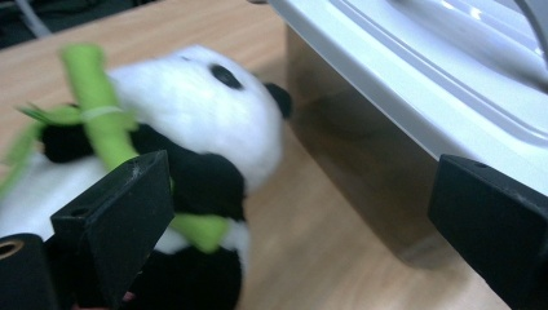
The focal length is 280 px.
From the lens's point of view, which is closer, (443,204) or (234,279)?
(443,204)

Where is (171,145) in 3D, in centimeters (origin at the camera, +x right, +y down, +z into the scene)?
(-5.7, -0.6, 15.4)

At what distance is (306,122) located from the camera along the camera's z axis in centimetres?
29.4

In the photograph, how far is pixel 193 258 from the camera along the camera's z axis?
125mm

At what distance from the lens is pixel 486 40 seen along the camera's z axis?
20.4cm

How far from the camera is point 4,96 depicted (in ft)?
0.976

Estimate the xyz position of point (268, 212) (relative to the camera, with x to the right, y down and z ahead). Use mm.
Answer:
(-5, 47, 233)

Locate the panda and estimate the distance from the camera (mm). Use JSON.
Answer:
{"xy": [194, 129], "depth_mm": 160}

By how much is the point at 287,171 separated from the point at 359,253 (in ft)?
0.302

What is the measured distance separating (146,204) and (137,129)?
0.289ft

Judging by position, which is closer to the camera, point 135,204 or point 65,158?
point 135,204

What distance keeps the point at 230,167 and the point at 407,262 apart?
0.525ft

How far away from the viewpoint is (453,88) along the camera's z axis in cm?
14.8

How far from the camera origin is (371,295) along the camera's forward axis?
0.655ft

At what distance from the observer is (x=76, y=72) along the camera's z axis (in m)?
0.132

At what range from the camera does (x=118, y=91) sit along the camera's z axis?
0.522 ft

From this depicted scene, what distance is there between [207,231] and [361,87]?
10.5cm
